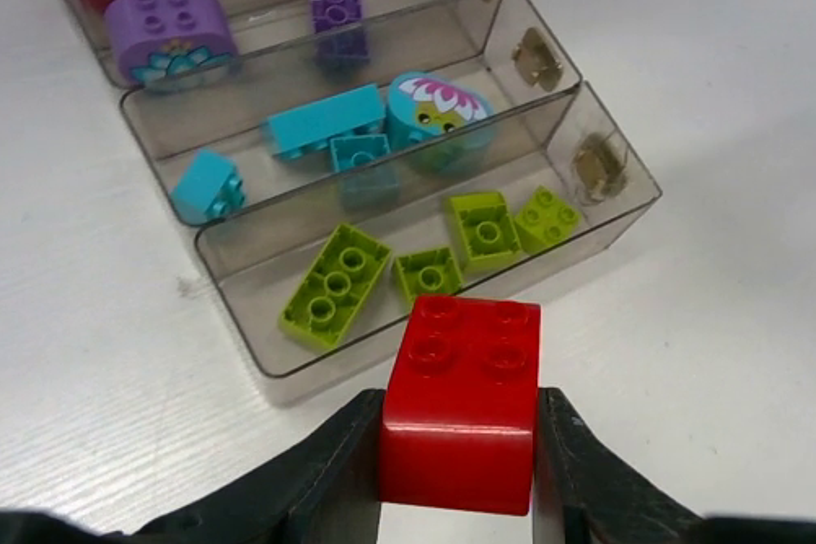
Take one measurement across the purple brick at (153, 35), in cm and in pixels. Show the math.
Real span ≈ 6.0 cm
Opposite edges: (111, 46), (225, 17)
Span in pixels = √((225 − 111)² + (46 − 17)²) = 118 px
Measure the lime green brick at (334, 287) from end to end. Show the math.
Real span ≈ 6.7 cm
Opposite edges: (302, 342), (367, 235)
Span in pixels = √((367 − 302)² + (342 − 235)²) = 125 px
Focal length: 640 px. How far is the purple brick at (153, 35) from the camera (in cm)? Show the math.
Depth = focal length × real span ÷ span in pixels = 640 × 6.0 ÷ 118 = 32.5 cm
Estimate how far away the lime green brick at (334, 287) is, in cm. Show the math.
Depth = focal length × real span ÷ span in pixels = 640 × 6.7 ÷ 125 = 34.3 cm
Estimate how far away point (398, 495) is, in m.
0.128
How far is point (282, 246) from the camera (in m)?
0.334
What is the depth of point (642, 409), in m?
0.369
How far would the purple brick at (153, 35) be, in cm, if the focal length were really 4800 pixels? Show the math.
Depth = focal length × real span ÷ span in pixels = 4800 × 6.0 ÷ 118 = 244.1 cm
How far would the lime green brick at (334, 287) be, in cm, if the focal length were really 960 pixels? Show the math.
Depth = focal length × real span ÷ span in pixels = 960 × 6.7 ÷ 125 = 51.5 cm
